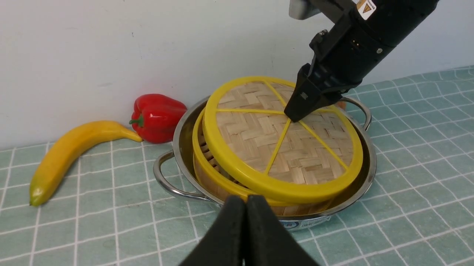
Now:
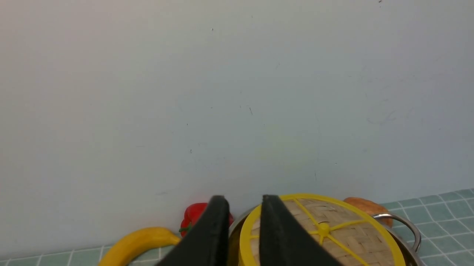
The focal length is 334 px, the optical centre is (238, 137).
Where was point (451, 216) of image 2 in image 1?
[401, 100]
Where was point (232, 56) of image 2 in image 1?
out of view
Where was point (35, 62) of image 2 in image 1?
out of view
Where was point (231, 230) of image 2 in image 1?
[184, 119]
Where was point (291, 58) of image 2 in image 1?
out of view
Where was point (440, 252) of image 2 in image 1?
[387, 132]
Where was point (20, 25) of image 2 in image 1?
out of view
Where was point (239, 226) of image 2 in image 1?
[192, 115]
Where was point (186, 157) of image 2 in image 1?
[127, 41]
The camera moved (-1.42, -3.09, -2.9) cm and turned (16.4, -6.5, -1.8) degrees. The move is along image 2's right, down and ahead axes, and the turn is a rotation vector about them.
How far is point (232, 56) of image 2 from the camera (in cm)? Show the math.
Same point in image 1: out of view, so can't triangulate
Depth by eye ≈ 49.6 cm
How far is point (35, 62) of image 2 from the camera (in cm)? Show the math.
Same point in image 1: out of view, so can't triangulate
Depth by eye ≈ 43.8 cm
